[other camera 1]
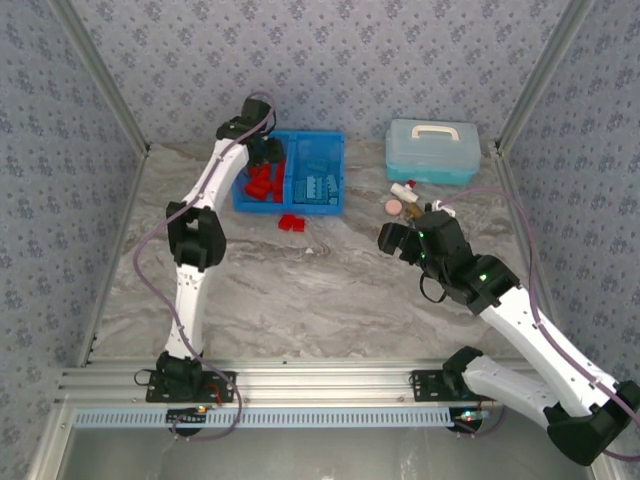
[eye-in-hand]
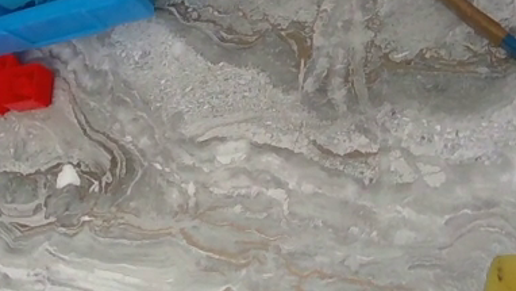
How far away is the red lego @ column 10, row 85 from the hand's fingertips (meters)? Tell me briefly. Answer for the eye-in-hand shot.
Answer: Looks like 0.37 metres.
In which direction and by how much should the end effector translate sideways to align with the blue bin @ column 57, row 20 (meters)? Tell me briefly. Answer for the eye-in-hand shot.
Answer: Should be 0.12 metres left.
